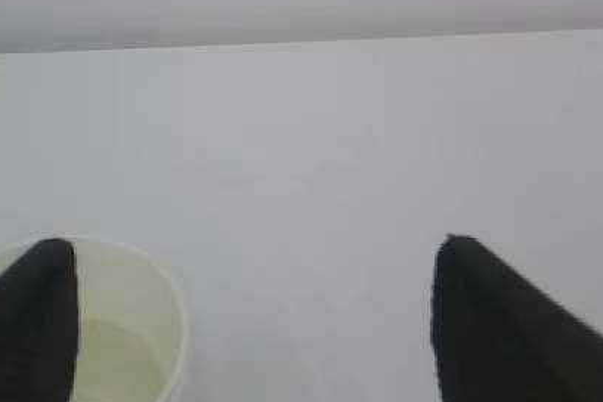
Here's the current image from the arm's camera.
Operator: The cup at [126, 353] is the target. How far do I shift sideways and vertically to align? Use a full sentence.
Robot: Pointing the fingers straight at the cup at [126, 353] calls for a shift of 3.8 cm to the left and 7.7 cm down.
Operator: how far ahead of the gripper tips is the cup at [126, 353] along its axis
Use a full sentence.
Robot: The fingertips would come level with the cup at [126, 353] after a forward move of 7.6 cm.
